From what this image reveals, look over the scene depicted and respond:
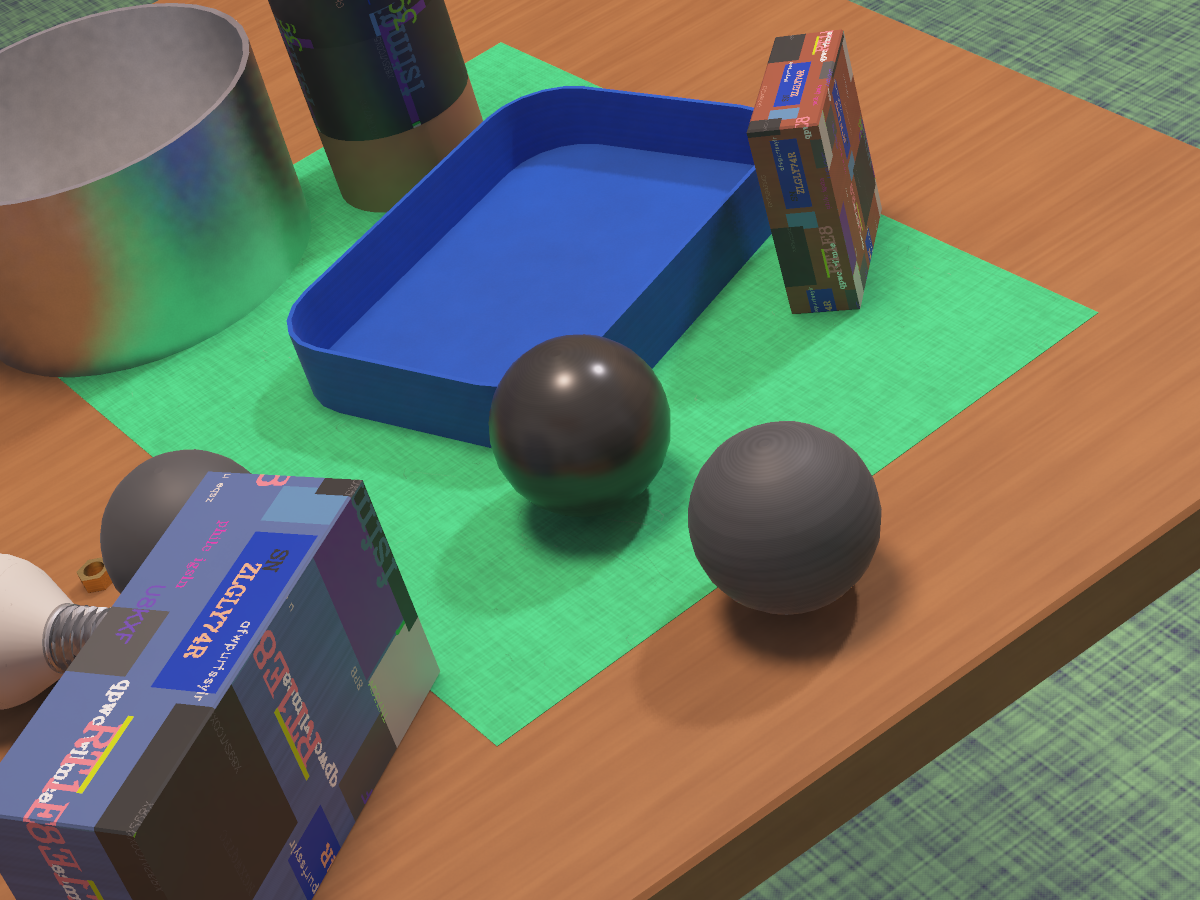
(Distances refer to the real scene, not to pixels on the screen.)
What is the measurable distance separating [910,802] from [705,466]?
0.980 metres

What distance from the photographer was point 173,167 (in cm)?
102.7

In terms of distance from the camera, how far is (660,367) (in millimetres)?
969

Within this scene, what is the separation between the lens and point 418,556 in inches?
35.92

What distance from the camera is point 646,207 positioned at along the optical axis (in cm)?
106.1

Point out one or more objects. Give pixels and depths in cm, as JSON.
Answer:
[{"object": "tray", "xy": [534, 253], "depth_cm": 105.4}, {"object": "ball", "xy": [784, 517], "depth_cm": 79.0}]

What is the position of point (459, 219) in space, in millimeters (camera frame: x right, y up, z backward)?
(-64, 106, -1092)

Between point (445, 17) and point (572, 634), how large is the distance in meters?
0.362

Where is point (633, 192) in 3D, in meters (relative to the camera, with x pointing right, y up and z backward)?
(0.015, 0.116, -1.073)

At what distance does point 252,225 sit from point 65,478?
0.144m

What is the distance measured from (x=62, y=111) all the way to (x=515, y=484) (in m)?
0.408

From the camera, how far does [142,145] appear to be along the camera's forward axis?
3.891 feet

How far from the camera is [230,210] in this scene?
1.056m

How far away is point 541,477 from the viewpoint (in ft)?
2.849

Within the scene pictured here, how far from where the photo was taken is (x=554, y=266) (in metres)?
1.042

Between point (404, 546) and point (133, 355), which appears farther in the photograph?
point (133, 355)

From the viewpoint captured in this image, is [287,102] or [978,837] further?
[978,837]

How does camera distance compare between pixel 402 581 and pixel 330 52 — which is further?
pixel 330 52
